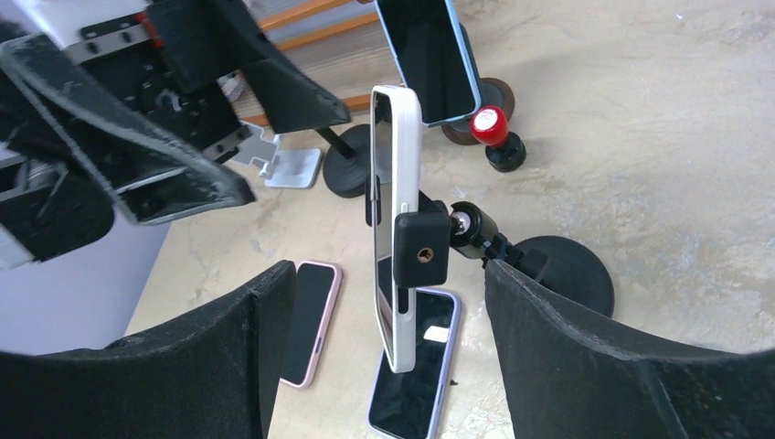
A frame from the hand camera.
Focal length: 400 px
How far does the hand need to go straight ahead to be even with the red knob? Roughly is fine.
Still 9 inches.
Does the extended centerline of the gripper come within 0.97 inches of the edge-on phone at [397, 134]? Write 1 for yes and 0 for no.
1
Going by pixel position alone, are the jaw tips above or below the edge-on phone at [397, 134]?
The jaw tips appear below the edge-on phone at [397, 134] in the frame.
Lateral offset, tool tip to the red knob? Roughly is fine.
Just about 4 inches right.
